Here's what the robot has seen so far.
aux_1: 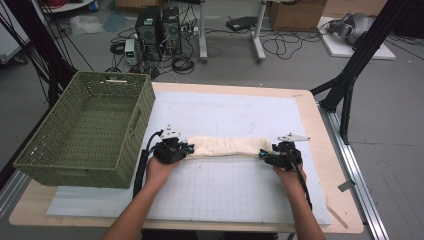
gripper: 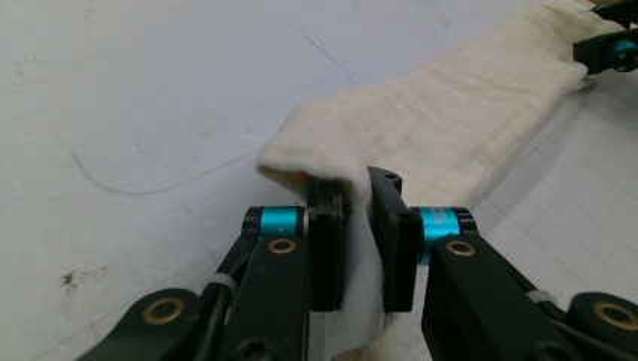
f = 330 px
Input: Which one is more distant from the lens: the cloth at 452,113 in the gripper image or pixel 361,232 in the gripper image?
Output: The cloth at 452,113 in the gripper image
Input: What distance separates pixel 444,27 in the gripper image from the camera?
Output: ~257 millimeters
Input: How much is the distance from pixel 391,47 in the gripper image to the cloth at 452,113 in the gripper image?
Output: ~74 millimeters
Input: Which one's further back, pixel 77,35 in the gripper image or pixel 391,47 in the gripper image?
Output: Pixel 391,47 in the gripper image
